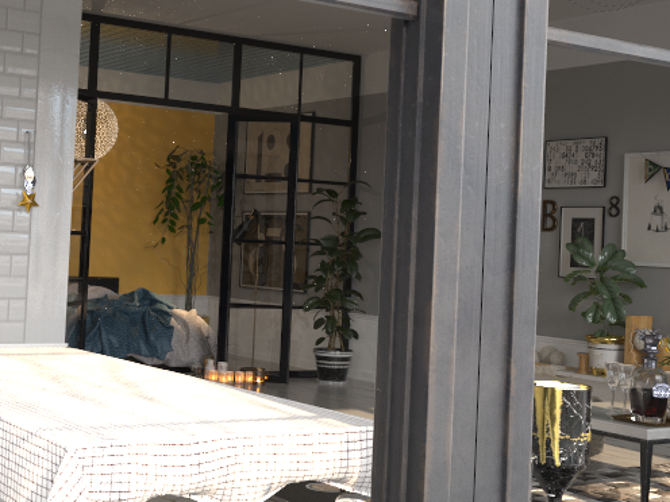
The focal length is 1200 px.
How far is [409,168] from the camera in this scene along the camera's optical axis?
1023 millimetres

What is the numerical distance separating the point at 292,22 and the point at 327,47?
1.22 meters

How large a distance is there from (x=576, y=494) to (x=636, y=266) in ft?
9.21

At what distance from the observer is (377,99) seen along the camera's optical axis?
10.9m

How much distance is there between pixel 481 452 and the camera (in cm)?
104

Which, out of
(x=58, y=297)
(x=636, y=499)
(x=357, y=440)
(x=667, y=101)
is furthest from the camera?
(x=667, y=101)

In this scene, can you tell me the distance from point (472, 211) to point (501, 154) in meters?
0.06

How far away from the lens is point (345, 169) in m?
11.1

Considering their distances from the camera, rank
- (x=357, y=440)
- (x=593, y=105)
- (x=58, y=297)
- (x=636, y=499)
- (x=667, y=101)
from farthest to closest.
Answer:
(x=593, y=105) > (x=667, y=101) > (x=58, y=297) > (x=636, y=499) > (x=357, y=440)

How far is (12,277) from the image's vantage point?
634 cm

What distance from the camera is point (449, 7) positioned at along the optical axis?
100cm

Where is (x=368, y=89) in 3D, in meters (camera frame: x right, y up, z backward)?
(0.30, 1.50, -11.06)

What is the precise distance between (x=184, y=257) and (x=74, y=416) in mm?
10515

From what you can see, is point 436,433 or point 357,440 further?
point 357,440

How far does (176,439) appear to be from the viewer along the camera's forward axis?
2.45 meters

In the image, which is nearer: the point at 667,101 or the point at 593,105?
the point at 667,101

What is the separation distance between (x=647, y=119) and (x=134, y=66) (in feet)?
13.5

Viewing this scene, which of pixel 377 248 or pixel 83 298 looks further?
pixel 377 248

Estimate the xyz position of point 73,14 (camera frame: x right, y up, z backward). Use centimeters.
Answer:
(-144, 131, -649)

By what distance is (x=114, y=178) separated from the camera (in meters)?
12.6

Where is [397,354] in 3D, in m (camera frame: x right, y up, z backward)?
(0.05, -0.09, -1.03)

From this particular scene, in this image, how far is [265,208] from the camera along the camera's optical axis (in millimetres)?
10304

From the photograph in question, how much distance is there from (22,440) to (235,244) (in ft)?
25.7
